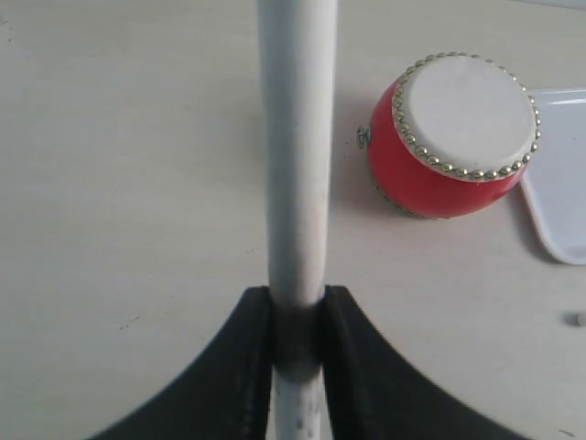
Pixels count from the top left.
### what is distance of the surface at x=428, y=174 to the camera
(in m)
Measured from the camera, the surface at x=428, y=174 is 0.361 m away.

### If you measured straight from the surface at x=199, y=347 to the surface at x=225, y=343 with a ruler, what would you get? (in m)
The surface at x=225, y=343 lies at a distance from the surface at x=199, y=347 of about 0.316 m.

### Depth to the surface at x=450, y=221, please. (in m)
The surface at x=450, y=221 has a depth from the camera of 0.443 m.

### How distant is the surface at x=395, y=84 from the surface at x=450, y=221? (in m)
The Euclidean distance from the surface at x=450, y=221 to the surface at x=395, y=84 measures 0.147 m.

